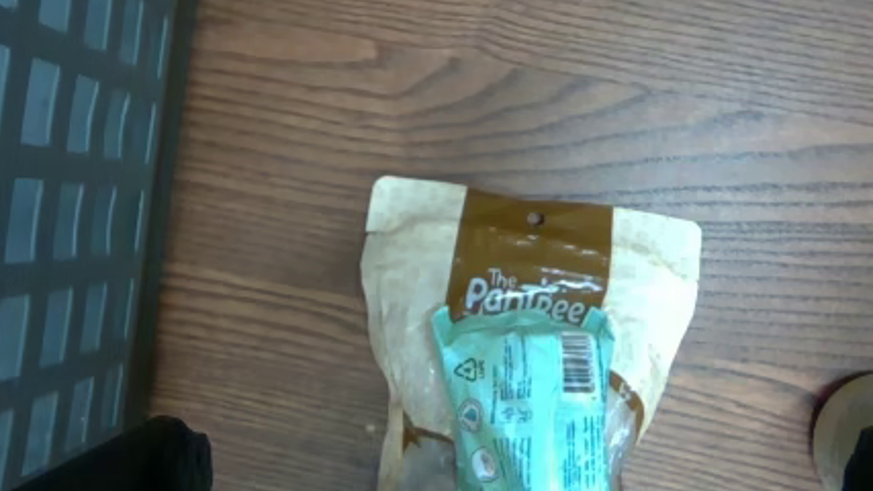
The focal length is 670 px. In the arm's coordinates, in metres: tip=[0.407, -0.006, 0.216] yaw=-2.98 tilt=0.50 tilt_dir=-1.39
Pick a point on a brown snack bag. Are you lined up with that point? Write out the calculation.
Brown snack bag: pixel (483, 252)
Spot straight below the gripper: (520, 321)
Offset right in the image ≈ -0.017 m
Offset up in the image ≈ 0.028 m
Image right, in the arm's axes = (cos(yaw), sin(yaw)) = (cos(-2.98), sin(-2.98)) = (-0.987, -0.161)
Image up, in the arm's axes = (-sin(yaw), cos(yaw)) = (0.161, -0.987)
Move = offset right * image right + offset up * image up = -0.017 * (-0.987, -0.161) + 0.028 * (0.161, -0.987) = (0.021, -0.025) m
New position = tip + move = (0.407, -0.006) + (0.021, -0.025) = (0.428, -0.031) m
Distance to move = sqrt(0.021^2 + (-0.025)^2) = 0.033 m
Lined up (within 0.02 m)? 0.033 >= 0.02, so no
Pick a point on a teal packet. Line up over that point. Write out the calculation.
Teal packet: pixel (524, 361)
Spot straight below the gripper: (520, 321)
Offset right in the image ≈ 0.002 m
Offset up in the image ≈ -0.015 m
Image right, in the arm's axes = (cos(yaw), sin(yaw)) = (cos(-2.98), sin(-2.98)) = (-0.987, -0.161)
Image up, in the arm's axes = (-sin(yaw), cos(yaw)) = (0.161, -0.987)
Move = offset right * image right + offset up * image up = 0.002 * (-0.987, -0.161) + (-0.015) * (0.161, -0.987) = (-0.004, 0.014) m
New position = tip + move = (0.407, -0.006) + (-0.004, 0.014) = (0.403, 0.008) m
Distance to move = sqrt((-0.004)^2 + 0.014^2) = 0.015 m
Lined up before moving (within 0.02 m)? 0.015 < 0.02, so yes
